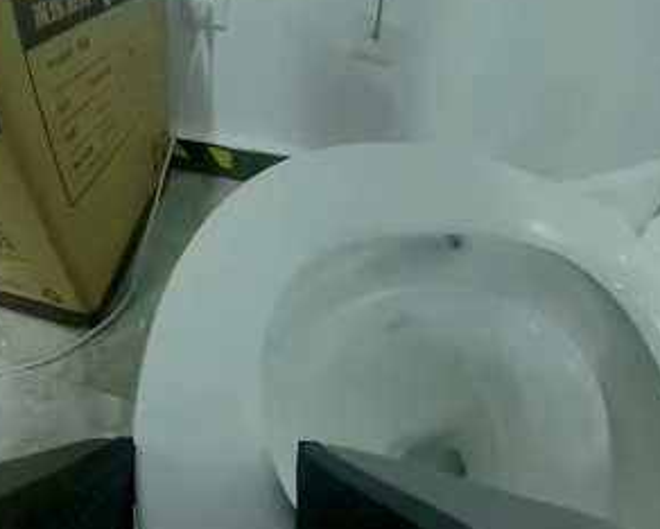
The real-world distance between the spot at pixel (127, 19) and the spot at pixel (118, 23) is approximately 2.8 centimeters.
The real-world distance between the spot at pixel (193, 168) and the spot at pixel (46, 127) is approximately 54.8 centimeters.
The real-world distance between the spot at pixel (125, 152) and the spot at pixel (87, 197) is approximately 12.4 centimeters.
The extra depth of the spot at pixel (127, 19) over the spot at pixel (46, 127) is 10.3 centimeters.
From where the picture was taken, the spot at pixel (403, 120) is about 73.3 centimeters away.
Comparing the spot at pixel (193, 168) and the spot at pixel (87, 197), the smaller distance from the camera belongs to the spot at pixel (87, 197).
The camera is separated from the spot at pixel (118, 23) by 32.9 centimeters.
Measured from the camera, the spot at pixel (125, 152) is 44.6 centimeters away.
